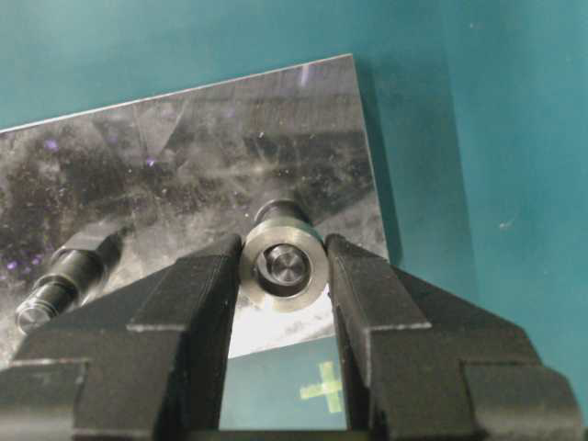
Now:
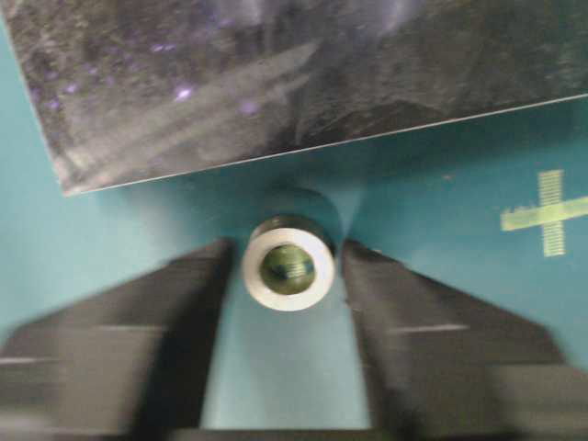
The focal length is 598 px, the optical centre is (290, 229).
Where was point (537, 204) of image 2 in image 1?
[321, 382]
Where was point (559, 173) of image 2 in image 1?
[330, 364]
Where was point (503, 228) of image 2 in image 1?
[302, 397]
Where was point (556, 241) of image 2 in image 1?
[335, 403]
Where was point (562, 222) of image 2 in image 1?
[337, 392]
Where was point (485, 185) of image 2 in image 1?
[287, 372]
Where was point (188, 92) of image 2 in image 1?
hidden
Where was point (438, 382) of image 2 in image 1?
on the gripper
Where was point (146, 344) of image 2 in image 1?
on the gripper
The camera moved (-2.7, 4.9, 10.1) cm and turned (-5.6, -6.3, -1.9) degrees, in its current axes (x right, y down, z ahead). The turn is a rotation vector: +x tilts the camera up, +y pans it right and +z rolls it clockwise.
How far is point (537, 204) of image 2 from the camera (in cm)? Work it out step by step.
Same point in image 1: (321, 382)
Lens distortion: small
With the camera's turn undone = (321, 382) rotated by (5.6, 6.3, 1.9) degrees = (382, 324)
Parallax in x = 382 - 537 = -155 px
Pixels from centre = 382 - 290 = 92 px
Depth = (focal length * move right - pixels from centre * move ahead) / parallax = (598 * (-2.7) - 92 * 10.1) / (-155) = (-1614.6 - 929.2) / (-155) = -2543.8 / (-155) = 16.4 cm
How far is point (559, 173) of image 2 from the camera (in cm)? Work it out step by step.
Same point in image 1: (330, 364)
Lens distortion: small
With the camera's turn undone = (330, 364) rotated by (5.6, 6.3, 1.9) degrees = (392, 307)
Parallax in x = 392 - 559 = -167 px
Pixels from centre = 392 - 290 = 102 px
Depth = (focal length * move right - pixels from centre * move ahead) / parallax = (598 * (-2.7) - 102 * 10.1) / (-167) = (-1614.6 - 1030.2) / (-167) = -2644.8 / (-167) = 15.8 cm
